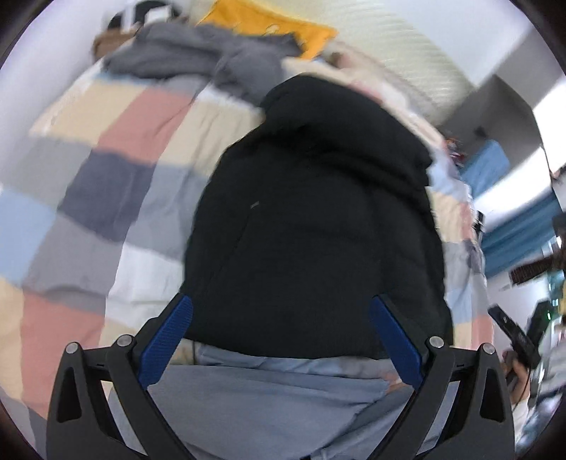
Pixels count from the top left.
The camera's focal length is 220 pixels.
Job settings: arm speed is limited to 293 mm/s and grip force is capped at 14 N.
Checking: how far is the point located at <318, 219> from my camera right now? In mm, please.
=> 337mm.
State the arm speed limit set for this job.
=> 293 mm/s
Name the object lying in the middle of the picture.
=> It is a black garment.
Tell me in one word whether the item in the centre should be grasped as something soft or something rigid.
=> Soft
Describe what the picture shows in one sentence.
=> A black garment lies spread out on a multicoloured patchwork cover, with more fabric items at the far end and two dark gripper fingers in the foreground.
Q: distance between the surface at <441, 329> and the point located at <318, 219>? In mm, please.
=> 359mm.
